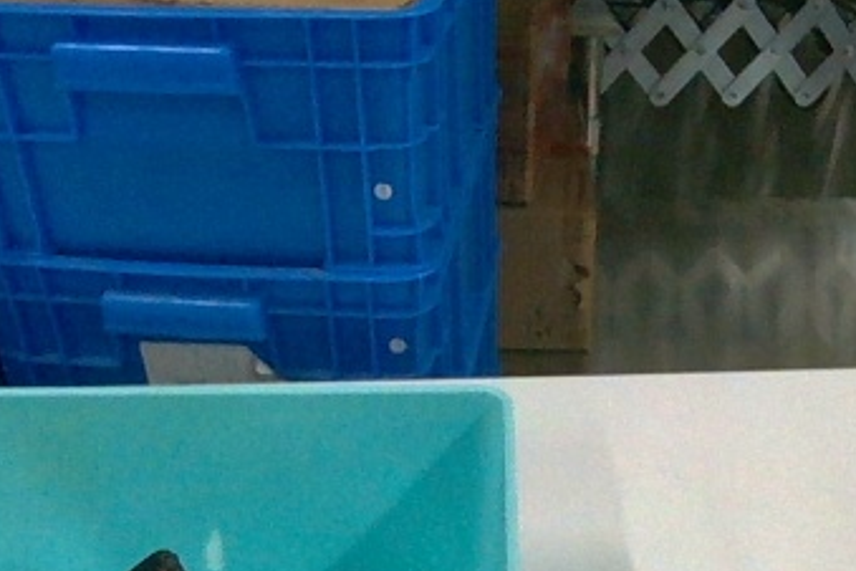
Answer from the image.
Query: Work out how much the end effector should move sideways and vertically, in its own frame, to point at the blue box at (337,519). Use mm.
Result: left 90, then down 220
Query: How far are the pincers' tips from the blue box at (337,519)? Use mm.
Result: 353
